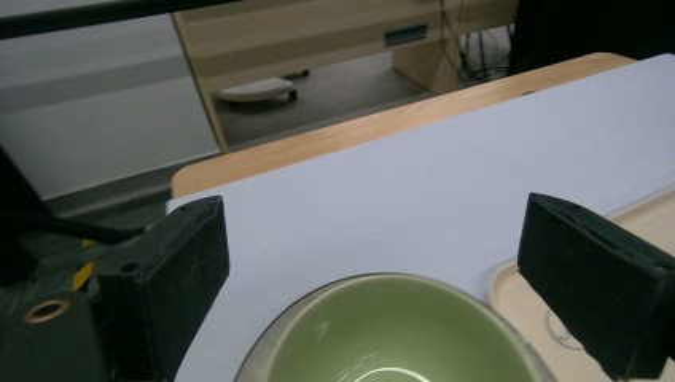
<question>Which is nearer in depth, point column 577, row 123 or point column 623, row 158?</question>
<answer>Point column 623, row 158</answer>
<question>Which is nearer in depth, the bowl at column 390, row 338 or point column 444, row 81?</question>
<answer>The bowl at column 390, row 338</answer>
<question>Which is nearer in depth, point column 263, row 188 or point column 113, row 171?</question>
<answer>Point column 263, row 188</answer>
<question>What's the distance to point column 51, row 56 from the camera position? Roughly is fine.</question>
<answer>101 cm</answer>
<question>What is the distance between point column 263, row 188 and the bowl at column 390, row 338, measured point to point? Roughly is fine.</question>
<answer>21 cm</answer>
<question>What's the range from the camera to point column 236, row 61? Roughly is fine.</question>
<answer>122 cm</answer>
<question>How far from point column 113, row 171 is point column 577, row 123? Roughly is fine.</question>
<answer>142 cm</answer>
